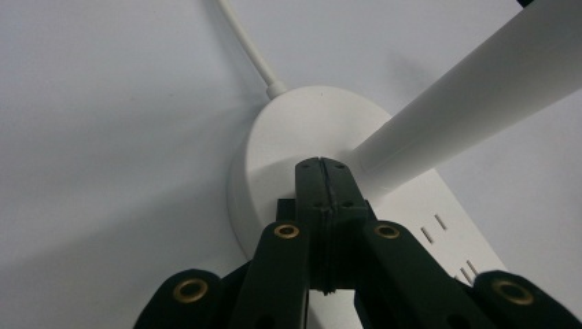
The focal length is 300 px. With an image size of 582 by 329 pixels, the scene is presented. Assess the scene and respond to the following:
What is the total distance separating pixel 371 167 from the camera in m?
0.10

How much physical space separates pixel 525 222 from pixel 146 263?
25.3cm

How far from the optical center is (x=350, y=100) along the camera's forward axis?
0.15 metres

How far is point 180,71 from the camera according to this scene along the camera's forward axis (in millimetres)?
152

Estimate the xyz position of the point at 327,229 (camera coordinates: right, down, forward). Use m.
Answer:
(0.009, 0.016, 0.075)

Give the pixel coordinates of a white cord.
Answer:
(249,45)

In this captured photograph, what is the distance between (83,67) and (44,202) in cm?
6.3

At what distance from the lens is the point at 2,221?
0.10m

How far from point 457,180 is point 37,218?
23.2 cm

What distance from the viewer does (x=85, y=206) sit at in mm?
110

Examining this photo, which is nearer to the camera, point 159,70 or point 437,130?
point 437,130

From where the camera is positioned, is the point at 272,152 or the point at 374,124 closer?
the point at 272,152

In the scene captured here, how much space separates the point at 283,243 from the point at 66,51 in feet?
0.45

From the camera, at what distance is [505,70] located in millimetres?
68

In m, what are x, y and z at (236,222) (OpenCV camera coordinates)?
(-0.022, 0.024, 0.122)

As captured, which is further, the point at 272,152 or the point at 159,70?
the point at 159,70

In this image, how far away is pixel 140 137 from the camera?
129 mm

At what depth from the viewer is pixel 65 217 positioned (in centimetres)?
10.6
